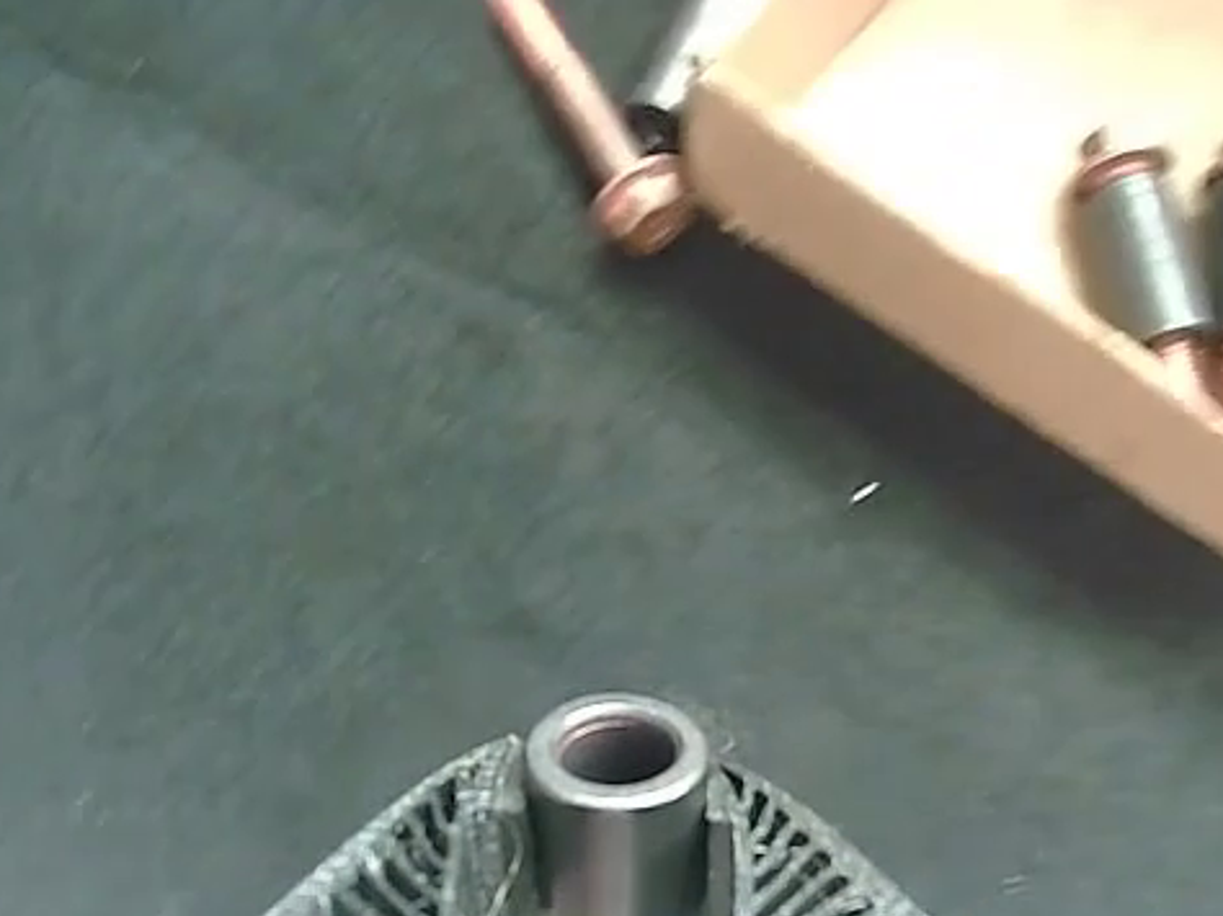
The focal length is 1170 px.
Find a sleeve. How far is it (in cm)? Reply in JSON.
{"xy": [617, 904], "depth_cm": 12.1}
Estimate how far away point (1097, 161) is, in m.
0.246
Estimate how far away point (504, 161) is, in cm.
28.5
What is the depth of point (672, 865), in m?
0.121
